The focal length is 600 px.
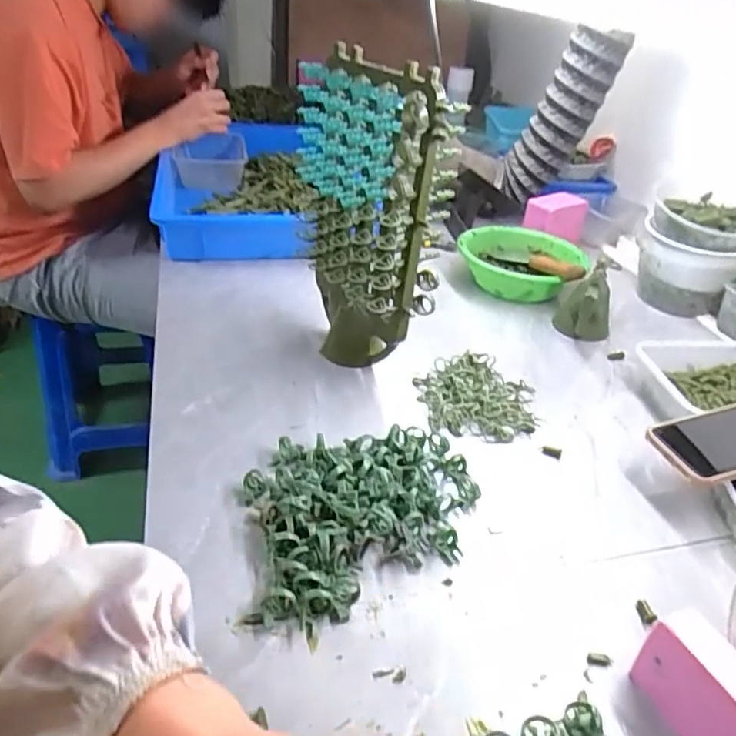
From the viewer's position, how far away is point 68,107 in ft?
3.585

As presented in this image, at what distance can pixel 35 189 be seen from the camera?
3.528 ft

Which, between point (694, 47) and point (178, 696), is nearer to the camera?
point (178, 696)

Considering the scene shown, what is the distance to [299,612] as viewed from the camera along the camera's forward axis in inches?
17.76

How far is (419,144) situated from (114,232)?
89.8cm

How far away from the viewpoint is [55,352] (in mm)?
1481

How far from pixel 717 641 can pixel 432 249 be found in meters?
0.792

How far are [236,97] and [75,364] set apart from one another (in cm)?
94.1

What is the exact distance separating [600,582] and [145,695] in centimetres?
39.3

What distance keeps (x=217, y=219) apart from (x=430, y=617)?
67.5cm

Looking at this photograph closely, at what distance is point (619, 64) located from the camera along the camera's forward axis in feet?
3.297

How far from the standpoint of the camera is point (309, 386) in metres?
0.696

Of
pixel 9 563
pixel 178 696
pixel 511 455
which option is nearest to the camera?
pixel 178 696

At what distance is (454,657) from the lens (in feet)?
1.427

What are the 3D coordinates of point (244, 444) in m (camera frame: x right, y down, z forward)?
(-0.125, 0.078, 0.605)

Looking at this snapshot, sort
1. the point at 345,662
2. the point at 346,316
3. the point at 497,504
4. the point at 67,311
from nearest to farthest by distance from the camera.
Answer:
the point at 345,662
the point at 497,504
the point at 346,316
the point at 67,311

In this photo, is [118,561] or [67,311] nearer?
[118,561]

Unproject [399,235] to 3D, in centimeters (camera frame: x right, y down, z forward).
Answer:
(3.2, -13.3, 60.4)

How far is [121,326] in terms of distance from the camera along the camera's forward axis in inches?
47.20

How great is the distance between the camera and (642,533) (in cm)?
55.7

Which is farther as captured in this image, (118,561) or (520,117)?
(520,117)

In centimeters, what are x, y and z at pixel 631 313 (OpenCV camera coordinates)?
(42.5, -8.7, 95.4)

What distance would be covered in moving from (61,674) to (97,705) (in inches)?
0.75
